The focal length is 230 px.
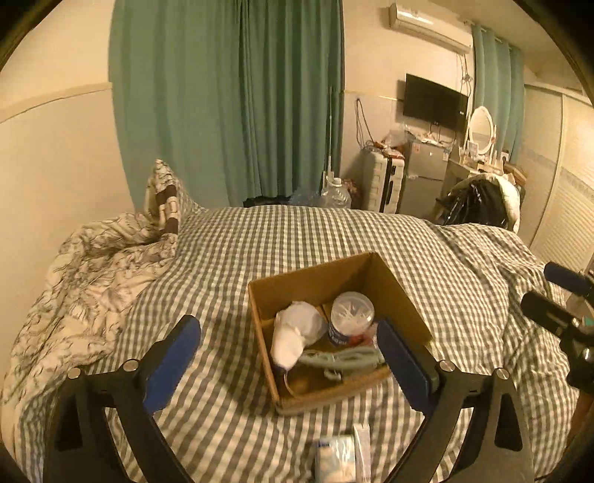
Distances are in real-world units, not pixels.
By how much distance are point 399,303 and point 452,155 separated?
2282 mm

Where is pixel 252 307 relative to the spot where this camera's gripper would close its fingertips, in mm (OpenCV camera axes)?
(-48, 38, 176)

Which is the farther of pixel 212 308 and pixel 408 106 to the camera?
pixel 408 106

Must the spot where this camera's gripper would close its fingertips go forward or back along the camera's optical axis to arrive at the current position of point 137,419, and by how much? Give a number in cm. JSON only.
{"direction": "back", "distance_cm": 8.8}

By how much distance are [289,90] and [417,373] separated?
225.8cm

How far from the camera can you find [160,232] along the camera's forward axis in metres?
0.465

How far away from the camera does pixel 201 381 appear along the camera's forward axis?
0.864ft

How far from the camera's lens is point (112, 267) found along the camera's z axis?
0.424 metres

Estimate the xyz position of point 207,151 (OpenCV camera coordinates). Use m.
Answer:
(-0.498, -0.642, 1.256)

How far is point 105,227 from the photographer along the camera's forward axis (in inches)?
16.51

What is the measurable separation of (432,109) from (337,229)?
6.639ft

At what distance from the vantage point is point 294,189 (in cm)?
230.4

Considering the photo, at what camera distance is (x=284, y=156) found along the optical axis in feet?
6.914

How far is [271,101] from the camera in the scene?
177.2 centimetres

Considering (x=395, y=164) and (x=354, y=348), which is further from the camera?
(x=395, y=164)

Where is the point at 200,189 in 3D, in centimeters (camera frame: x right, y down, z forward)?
(-51.9, -38.7, 125.3)

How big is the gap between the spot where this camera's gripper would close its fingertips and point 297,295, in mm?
251

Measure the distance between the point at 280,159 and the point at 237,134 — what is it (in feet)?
1.720

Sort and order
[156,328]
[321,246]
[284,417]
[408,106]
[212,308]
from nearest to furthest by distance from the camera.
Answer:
1. [284,417]
2. [156,328]
3. [212,308]
4. [321,246]
5. [408,106]

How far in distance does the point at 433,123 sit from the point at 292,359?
2380 millimetres

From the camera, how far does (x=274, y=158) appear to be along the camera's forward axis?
2112 millimetres

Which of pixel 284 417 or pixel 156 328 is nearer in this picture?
pixel 284 417

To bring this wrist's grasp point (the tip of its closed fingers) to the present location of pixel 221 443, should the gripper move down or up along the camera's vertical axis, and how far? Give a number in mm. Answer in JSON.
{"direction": "down", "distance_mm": 176}

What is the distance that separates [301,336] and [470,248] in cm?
57.6

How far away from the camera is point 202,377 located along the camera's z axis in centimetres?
27.4

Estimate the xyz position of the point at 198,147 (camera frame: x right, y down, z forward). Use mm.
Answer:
(-515, -614, 1142)

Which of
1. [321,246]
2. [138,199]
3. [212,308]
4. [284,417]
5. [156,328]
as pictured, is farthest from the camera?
[138,199]
